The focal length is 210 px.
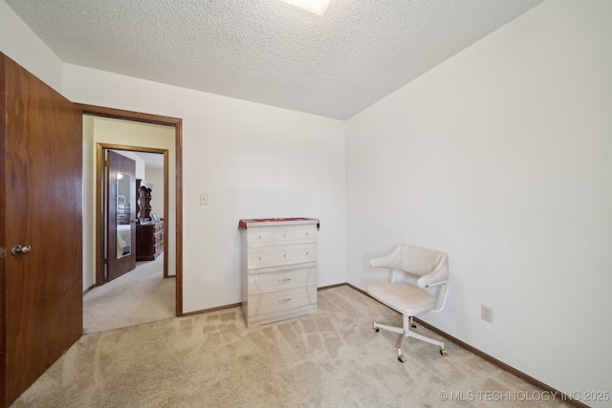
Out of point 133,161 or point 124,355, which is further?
point 133,161

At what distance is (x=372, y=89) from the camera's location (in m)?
2.46

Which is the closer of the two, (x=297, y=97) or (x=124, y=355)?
(x=124, y=355)

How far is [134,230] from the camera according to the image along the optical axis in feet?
13.8

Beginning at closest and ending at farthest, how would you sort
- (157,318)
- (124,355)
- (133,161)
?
(124,355), (157,318), (133,161)

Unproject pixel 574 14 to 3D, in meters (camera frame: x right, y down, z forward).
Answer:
(1.64, -1.16, 1.30)

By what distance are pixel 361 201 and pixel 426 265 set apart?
1238mm

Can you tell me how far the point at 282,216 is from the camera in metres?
2.93

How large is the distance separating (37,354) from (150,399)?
93 centimetres

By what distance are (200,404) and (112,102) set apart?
107 inches

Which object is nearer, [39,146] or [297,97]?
[39,146]

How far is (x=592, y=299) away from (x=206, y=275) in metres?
3.13

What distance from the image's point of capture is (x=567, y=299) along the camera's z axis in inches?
52.8

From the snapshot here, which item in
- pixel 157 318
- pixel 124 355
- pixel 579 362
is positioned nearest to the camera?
pixel 579 362

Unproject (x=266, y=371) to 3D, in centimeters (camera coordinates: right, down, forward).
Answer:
(-30, 125, 159)

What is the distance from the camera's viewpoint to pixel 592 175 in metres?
1.25

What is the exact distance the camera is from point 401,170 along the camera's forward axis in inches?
96.1

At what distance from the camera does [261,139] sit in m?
2.77

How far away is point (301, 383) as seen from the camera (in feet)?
4.86

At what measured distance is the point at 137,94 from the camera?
222 centimetres

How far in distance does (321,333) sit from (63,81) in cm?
345

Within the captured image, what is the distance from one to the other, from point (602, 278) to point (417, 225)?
1169 mm

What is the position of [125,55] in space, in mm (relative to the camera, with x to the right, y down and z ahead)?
(-1602, -1318, 1894)
